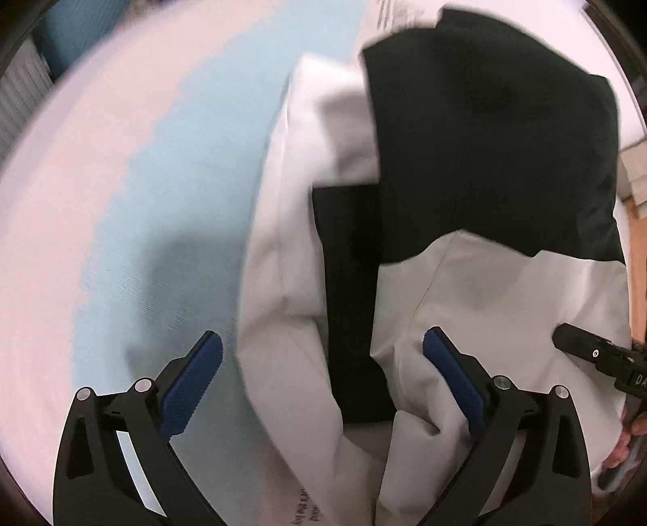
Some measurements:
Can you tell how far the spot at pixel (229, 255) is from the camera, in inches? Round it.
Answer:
Maybe 5 in.
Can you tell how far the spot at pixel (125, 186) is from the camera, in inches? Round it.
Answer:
Maybe 5 in.
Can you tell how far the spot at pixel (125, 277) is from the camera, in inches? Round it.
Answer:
Maybe 5 in.
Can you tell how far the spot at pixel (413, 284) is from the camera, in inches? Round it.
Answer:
Maybe 5 in.
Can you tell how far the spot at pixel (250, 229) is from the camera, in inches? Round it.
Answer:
Maybe 6 in.
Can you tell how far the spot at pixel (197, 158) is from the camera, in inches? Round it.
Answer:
Maybe 6 in.
